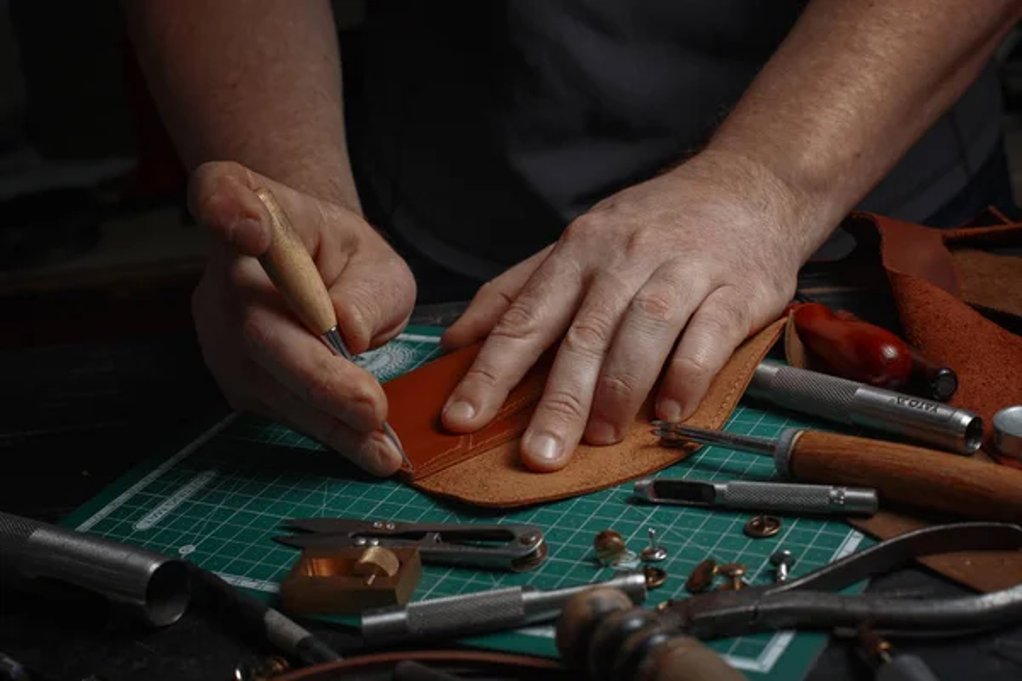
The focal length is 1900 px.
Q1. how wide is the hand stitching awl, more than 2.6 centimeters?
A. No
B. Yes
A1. A

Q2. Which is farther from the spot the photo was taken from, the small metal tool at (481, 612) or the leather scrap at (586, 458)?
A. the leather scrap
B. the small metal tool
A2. A

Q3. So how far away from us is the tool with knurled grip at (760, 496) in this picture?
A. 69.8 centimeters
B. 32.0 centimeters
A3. A

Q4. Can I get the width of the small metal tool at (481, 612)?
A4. 1.3 centimeters

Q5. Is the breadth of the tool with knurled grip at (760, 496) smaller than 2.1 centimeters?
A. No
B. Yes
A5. B

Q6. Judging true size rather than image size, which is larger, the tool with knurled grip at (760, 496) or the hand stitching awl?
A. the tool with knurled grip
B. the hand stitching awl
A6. B

